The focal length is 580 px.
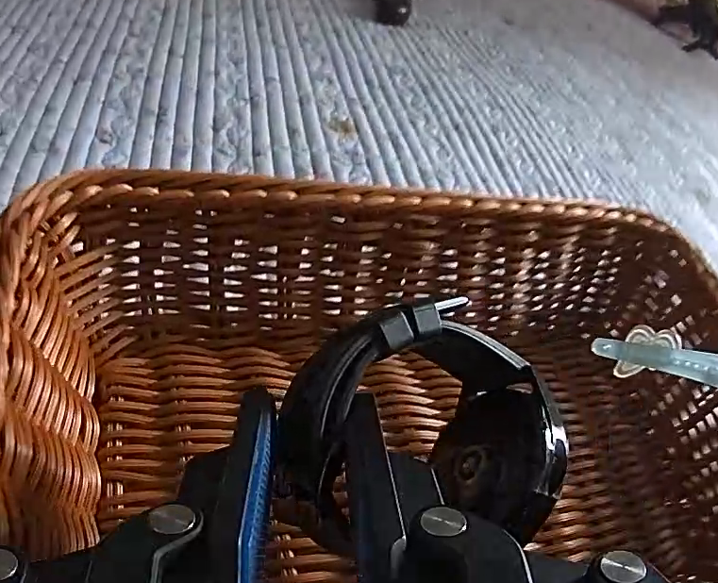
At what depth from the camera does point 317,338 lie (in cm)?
21.9

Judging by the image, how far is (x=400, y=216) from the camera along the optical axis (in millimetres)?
204

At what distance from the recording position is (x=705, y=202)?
1.503 ft

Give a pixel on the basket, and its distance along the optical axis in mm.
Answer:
(16, 364), 127 mm

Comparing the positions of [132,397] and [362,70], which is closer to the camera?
[132,397]

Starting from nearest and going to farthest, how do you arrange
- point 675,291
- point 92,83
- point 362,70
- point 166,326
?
point 166,326, point 675,291, point 92,83, point 362,70

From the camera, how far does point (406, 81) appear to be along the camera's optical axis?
42.1 cm

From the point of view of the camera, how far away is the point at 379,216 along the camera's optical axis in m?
0.20

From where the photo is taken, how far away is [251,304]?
20.6 centimetres

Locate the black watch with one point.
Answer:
(459,430)

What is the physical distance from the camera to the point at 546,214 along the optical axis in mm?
226

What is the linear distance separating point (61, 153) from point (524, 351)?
0.789ft

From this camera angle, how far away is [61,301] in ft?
0.54

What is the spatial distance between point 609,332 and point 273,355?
0.537 feet

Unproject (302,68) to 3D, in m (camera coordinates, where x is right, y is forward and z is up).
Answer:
(-0.039, 0.390, 0.157)

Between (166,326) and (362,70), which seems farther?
(362,70)

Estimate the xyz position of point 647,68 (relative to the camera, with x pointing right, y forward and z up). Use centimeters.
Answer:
(42.2, 72.2, 31.1)

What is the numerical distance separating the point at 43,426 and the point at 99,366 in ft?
0.16

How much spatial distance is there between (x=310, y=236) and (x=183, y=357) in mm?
61
